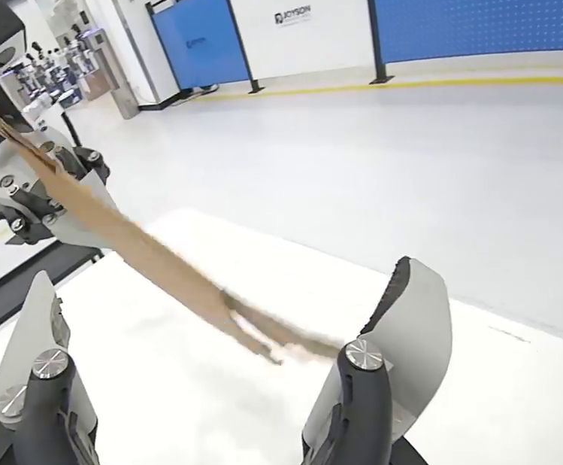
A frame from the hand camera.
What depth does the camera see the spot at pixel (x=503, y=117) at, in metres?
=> 2.04
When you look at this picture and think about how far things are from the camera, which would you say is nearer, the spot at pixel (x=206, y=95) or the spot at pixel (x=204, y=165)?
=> spot at pixel (x=204, y=165)
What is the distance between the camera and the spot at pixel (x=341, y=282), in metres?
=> 0.47
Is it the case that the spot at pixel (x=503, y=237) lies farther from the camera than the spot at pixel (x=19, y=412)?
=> Yes.
